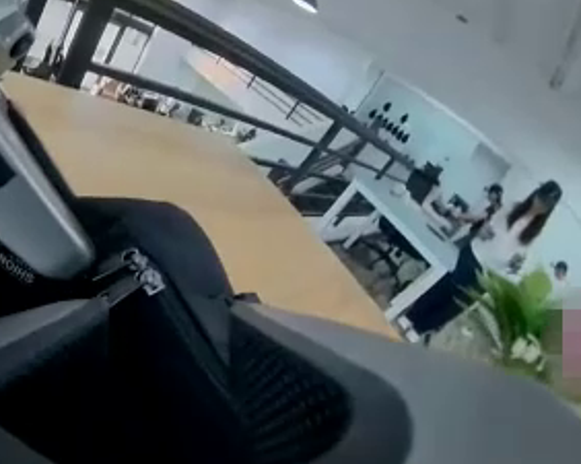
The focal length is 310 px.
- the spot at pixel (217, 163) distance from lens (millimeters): 700
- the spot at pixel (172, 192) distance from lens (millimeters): 481
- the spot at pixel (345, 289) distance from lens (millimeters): 664
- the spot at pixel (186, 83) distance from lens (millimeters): 6444
